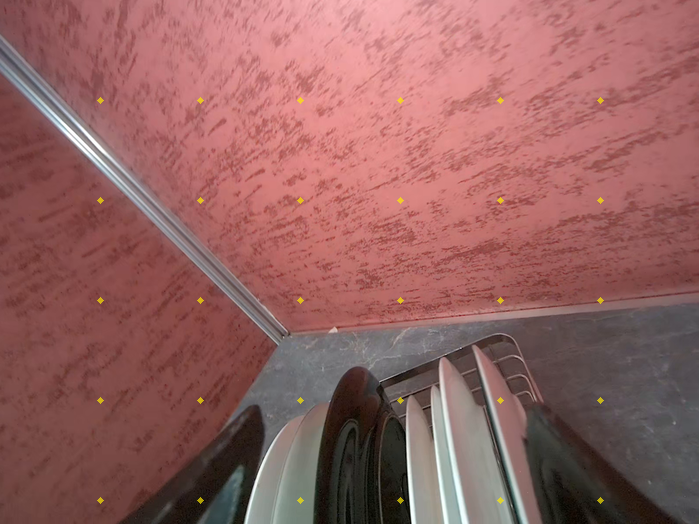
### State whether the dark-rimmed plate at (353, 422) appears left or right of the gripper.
The dark-rimmed plate at (353, 422)? left.

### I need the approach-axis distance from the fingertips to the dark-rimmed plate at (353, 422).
About 96 mm along the axis.

